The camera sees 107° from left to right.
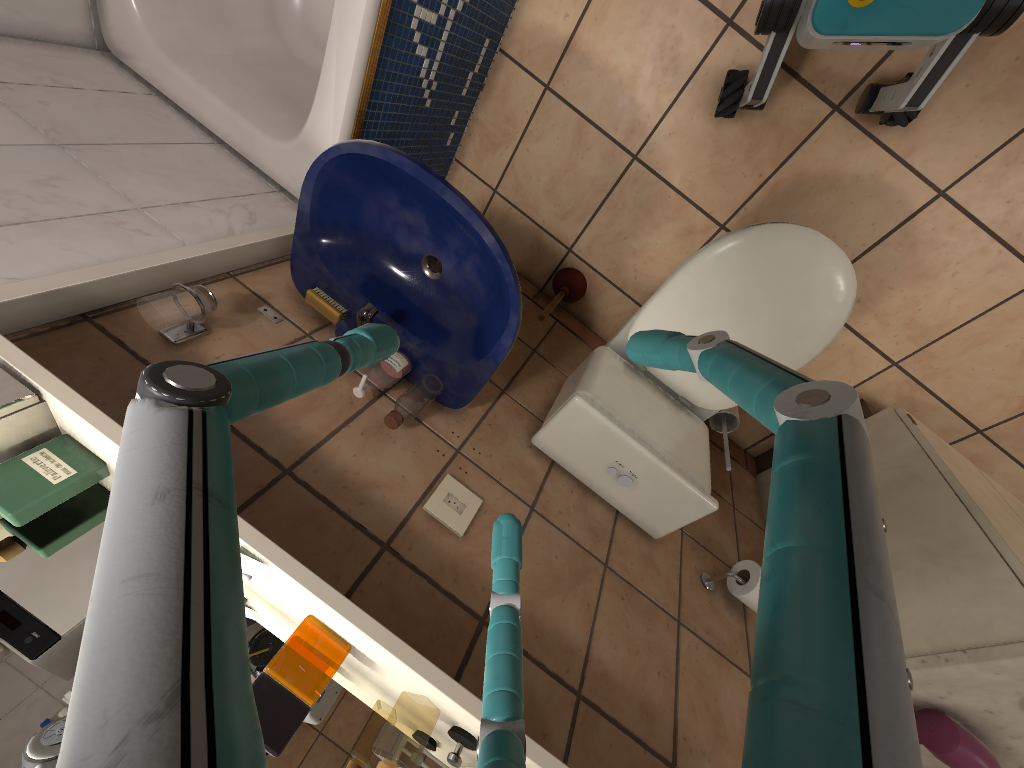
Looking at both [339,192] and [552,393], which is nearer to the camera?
[339,192]

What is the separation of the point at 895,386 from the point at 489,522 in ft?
4.491

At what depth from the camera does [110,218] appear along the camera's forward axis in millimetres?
698

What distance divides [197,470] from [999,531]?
4.254 ft

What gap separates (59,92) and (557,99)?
119.5 cm

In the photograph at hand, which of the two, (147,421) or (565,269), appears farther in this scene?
(565,269)

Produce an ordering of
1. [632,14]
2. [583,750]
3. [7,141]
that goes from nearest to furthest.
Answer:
[583,750], [7,141], [632,14]

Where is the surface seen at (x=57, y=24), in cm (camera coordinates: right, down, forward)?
(-107.4, -85.0, 90.0)

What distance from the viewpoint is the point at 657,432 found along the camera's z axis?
35.67 inches

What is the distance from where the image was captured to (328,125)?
0.859 meters

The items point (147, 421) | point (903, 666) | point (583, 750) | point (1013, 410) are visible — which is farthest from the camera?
point (1013, 410)

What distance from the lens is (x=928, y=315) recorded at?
1091mm

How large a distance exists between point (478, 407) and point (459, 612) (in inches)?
17.56

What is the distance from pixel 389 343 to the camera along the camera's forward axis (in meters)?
0.154

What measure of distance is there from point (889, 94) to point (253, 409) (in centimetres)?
129.0

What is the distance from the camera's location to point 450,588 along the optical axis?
0.644m

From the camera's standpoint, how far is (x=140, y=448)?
2.40 inches

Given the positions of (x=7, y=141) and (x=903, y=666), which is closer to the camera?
(x=903, y=666)

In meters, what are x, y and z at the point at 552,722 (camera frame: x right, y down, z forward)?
(0.063, 0.529, 0.595)

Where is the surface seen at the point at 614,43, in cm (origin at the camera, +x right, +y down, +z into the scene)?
(28.3, -94.0, 105.2)

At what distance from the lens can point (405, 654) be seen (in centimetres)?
42.4

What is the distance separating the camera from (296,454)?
0.654 m

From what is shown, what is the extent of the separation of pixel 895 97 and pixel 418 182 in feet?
3.243
